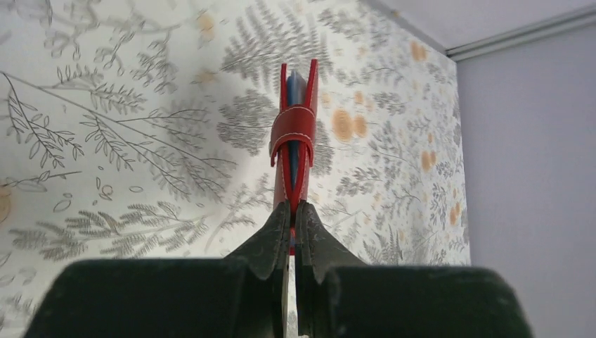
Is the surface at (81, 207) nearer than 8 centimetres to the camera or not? no
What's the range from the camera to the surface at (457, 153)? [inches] 27.7 inches
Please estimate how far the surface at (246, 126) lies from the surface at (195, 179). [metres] 0.067 metres
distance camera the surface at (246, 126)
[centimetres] 26.5 centimetres
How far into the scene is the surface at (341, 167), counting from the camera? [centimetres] 36.5 centimetres
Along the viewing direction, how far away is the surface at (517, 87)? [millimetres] 674 millimetres
